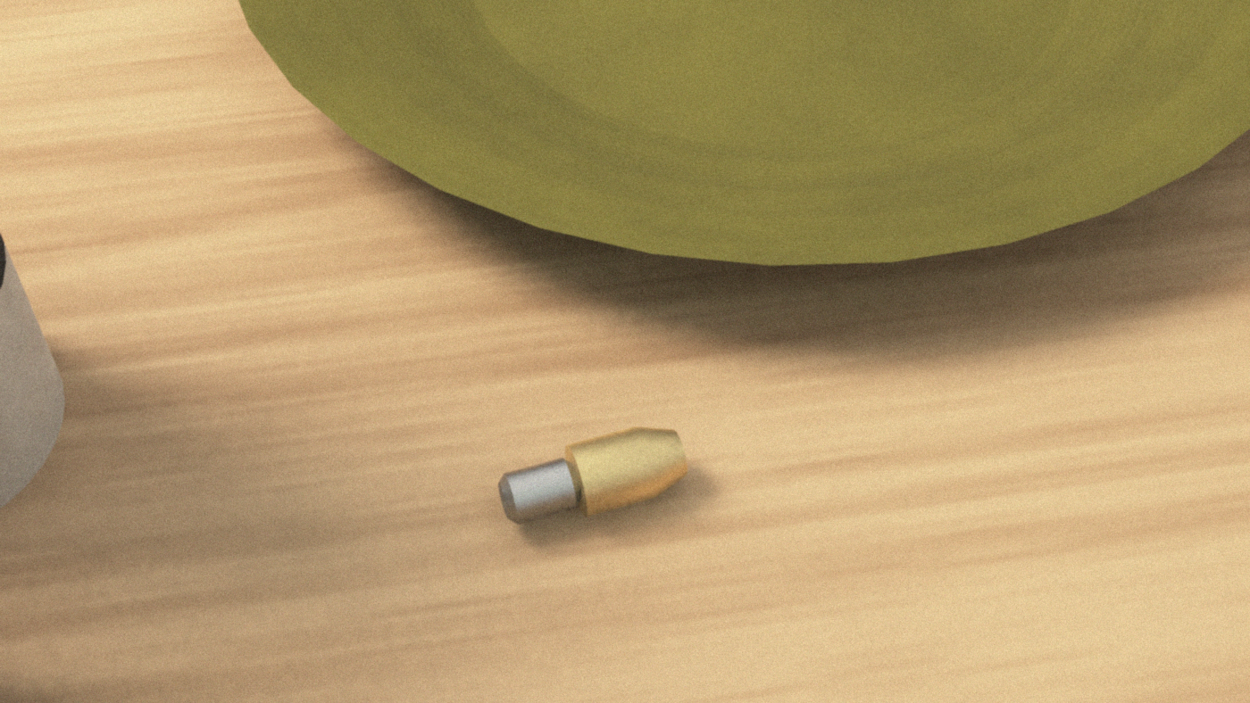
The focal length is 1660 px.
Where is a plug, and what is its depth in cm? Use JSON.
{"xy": [596, 475], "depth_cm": 30.1}
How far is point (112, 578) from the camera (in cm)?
30.2
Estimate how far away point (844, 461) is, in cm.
31.8
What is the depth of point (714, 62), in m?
0.389
